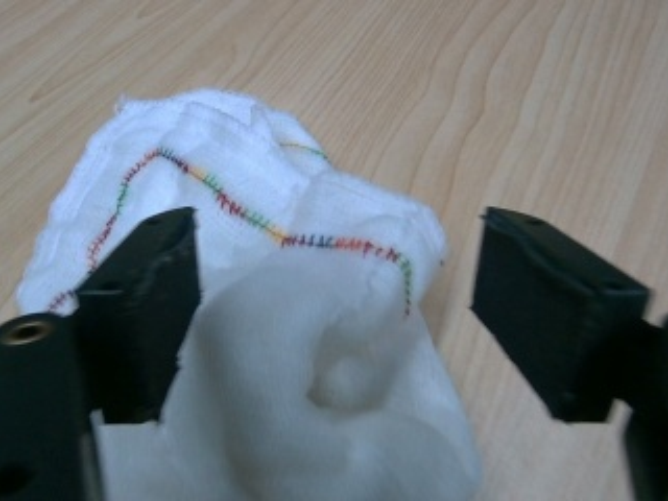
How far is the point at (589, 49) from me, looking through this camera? 23.4 cm
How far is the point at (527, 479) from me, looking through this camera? 13.4 cm
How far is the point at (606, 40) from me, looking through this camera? 23.8 cm
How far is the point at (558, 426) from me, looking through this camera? 14.2 cm
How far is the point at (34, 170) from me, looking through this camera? 18.6 cm
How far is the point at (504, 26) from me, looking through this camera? 24.3 cm
